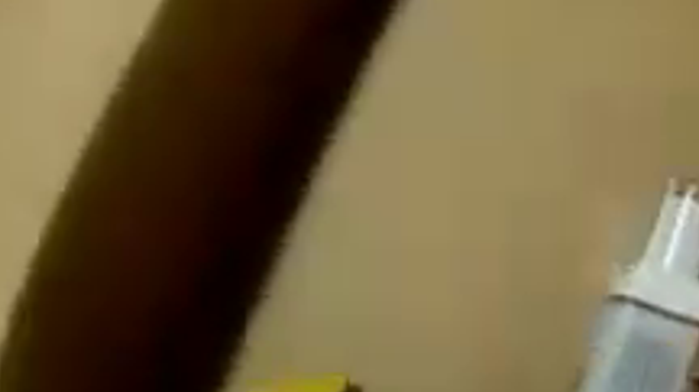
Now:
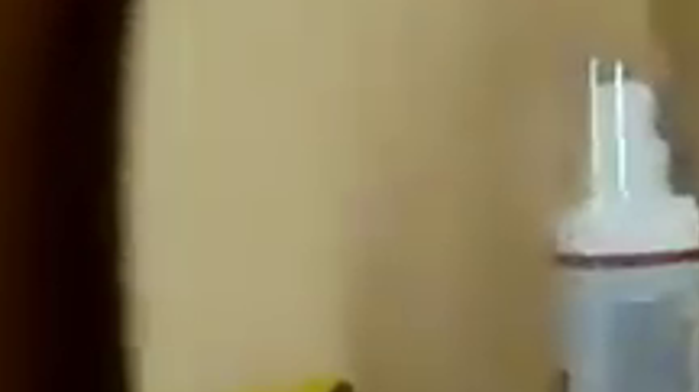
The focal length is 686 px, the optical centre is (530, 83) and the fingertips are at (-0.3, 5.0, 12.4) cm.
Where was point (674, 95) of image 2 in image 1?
out of view
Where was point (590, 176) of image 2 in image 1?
[646, 249]
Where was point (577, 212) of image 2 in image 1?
[630, 269]
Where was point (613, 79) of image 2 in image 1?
[684, 195]
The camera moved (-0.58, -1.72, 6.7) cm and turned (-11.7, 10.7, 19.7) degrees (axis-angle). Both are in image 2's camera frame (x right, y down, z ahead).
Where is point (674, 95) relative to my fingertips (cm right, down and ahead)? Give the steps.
Same point in image 1: out of view, so can't triangulate
Estimated depth ≈ 15.2 cm
Right of the camera = (x - centre x) × depth / focal length = (674 - 530) × 15.2 / 686 = 3.2 cm
Down from the camera = (y - centre y) × depth / focal length = (95 - 83) × 15.2 / 686 = 0.3 cm
From the fingertips = (right, down, depth) - fingertips = (3.2, 0.3, 15.2) - (-0.3, 5.0, 12.4) = (3.5, -4.7, 2.8) cm
Is that point where the fingertips would close? no
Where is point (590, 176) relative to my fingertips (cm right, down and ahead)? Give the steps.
Same point in image 1: (646, 249)
Lens distortion: small
With the camera's turn undone = (646, 249) rotated by (11.7, -10.7, -19.7) degrees = (541, 81)
Shift in y = 81 - 176 = -95 px
Pixels from centre = 81 - 83 = -2 px
Depth = (focal length × move down - pixels from centre × move ahead) / shift = (686 × (-1.72) - (-2) × 6.7) / (-95) = (-1179.92 - (-13.4)) / (-95) = -1166.52 / (-95) = 12.3 cm
Right of the camera = (x - centre x) × depth / focal length = (590 - 530) × 12.3 / 686 = 1.1 cm
Down from the camera = (y - centre y) × depth / focal length = (176 - 83) × 12.3 / 686 = 1.7 cm
From the fingertips = (right, down, depth) - fingertips = (1.1, 1.7, 12.3) - (-0.3, 5.0, 12.4) = (1.4, -3.3, -0.1) cm
Is that point where the fingertips would close? no
